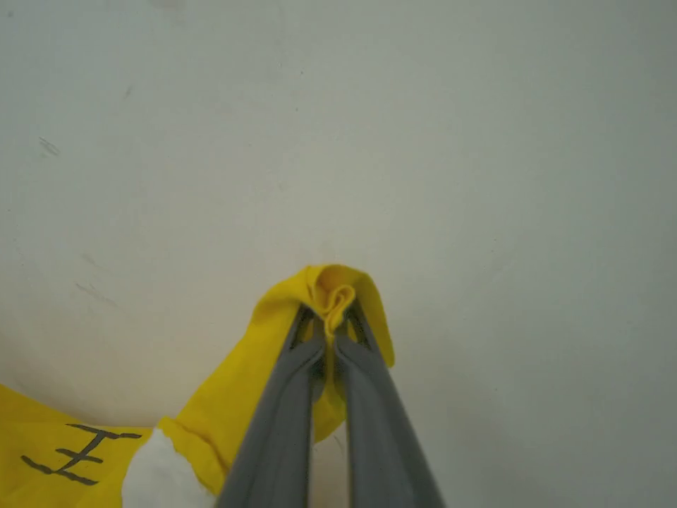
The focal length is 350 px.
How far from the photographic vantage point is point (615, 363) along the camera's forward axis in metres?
0.172

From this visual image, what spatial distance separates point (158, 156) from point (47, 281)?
5.20 inches

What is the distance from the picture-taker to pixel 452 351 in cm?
18.7

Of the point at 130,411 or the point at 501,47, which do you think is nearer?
the point at 501,47

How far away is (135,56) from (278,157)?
84mm

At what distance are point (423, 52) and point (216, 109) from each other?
0.097m

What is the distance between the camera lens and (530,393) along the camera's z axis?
0.188m

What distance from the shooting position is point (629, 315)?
0.162 metres

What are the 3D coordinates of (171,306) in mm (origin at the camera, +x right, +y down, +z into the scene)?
(-104, 33, 214)

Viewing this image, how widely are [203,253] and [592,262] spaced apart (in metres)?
0.193

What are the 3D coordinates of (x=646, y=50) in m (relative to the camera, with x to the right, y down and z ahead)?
(0.127, -0.084, 0.140)

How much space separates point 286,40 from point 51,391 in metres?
0.319

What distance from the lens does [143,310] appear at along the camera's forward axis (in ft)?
0.720

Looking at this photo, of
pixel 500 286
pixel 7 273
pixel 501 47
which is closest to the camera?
pixel 501 47

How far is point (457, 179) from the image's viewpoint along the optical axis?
155 mm

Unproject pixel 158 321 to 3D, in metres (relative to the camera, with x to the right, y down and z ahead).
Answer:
(-0.116, 0.043, 0.220)

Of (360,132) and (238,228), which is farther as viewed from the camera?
(238,228)

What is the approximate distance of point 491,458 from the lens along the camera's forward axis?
211mm

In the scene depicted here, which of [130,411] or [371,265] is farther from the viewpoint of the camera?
[130,411]

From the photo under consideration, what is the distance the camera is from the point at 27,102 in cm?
18.2

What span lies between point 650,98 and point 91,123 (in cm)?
26.1

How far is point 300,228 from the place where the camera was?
0.178 meters

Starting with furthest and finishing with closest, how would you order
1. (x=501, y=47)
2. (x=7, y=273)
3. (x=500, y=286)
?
(x=7, y=273), (x=500, y=286), (x=501, y=47)
